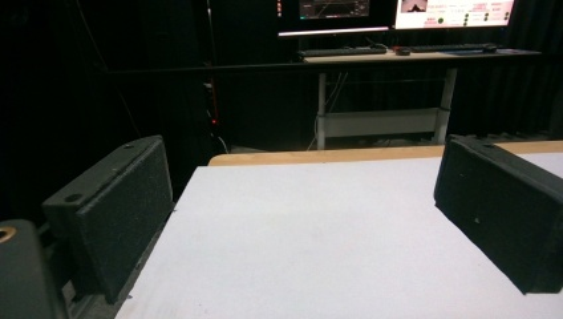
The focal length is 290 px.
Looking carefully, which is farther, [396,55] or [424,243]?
[396,55]

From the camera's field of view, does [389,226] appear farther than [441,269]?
Yes

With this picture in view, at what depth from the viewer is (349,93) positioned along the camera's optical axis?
7.389 feet

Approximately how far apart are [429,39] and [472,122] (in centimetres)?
98.2

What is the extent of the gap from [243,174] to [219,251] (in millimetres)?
170

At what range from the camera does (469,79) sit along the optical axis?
92.43 inches

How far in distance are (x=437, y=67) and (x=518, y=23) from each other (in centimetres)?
176.9

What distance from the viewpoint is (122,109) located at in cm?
127.9

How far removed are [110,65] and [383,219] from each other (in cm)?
129.0

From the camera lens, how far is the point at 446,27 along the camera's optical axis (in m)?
1.609

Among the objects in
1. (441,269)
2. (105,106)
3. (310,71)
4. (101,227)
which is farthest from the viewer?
(105,106)

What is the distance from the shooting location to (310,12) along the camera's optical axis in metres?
1.556

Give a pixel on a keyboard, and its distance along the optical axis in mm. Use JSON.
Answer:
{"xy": [347, 51], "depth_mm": 1474}

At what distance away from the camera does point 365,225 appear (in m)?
0.309

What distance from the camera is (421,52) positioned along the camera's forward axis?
143.3 cm

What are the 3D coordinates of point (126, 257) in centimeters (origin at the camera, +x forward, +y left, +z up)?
(8.1, 4.3, -2.8)

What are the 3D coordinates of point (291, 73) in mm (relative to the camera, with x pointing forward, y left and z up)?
(1094, -43, 323)

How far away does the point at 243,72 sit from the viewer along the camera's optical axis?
1086mm
